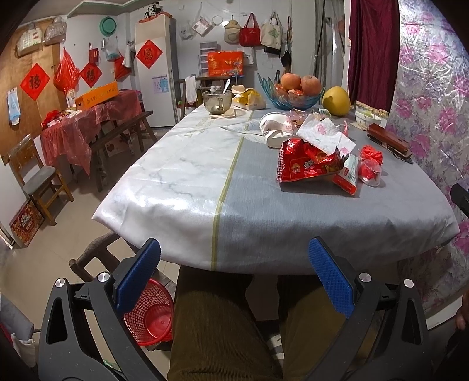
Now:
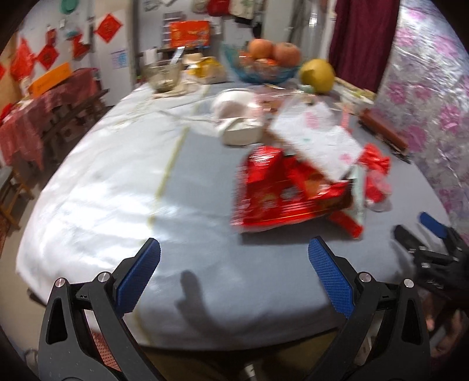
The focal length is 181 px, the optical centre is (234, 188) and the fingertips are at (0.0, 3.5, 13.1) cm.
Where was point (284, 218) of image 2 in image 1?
[305, 176]
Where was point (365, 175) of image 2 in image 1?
[359, 161]
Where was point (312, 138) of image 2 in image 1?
[321, 138]
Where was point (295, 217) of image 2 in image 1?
[311, 177]
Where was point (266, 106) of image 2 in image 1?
[294, 123]
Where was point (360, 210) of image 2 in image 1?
[353, 177]
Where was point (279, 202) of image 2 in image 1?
[302, 169]
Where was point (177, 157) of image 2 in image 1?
[239, 152]
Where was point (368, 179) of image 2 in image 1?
[362, 164]
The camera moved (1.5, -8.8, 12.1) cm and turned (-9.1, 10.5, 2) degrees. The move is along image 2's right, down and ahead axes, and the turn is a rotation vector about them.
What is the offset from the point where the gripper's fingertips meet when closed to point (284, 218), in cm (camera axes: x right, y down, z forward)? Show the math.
In image 1: (305, 176)
Lens distortion: small
Corrected for the turn = (305, 176) rotated by (9.1, -10.5, -2) degrees = (269, 146)
Disparity in y = 146 - 218 = -72 px
Pixels from centre = 146 - 188 = -42 px
Depth = (focal length · move down - pixels from centre · move ahead) / disparity = (181 · (-8.8) - (-42) · 12.1) / (-72) = (-1592.8 - (-508.2)) / (-72) = -1084.6 / (-72) = 15.1 cm
Right of the camera ≈ 4.3 cm
Down from the camera ≈ 2.6 cm
Offset = (right, down, depth) - fingertips = (4.3, 2.6, 15.1) - (0.0, 3.5, 13.1) = (4.3, -0.9, 2.0) cm
Between the fingers? no
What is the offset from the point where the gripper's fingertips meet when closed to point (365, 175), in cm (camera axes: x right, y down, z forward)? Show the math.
In image 1: (359, 161)
Lens distortion: too large to triangulate
Depth ≈ 18.1 cm
Right of the camera ≈ 16.1 cm
Down from the camera ≈ -1.5 cm
Offset = (right, down, depth) - fingertips = (16.1, -1.5, 18.1) - (0.0, 3.5, 13.1) = (16.1, -5.0, 5.0) cm
Between the fingers? no
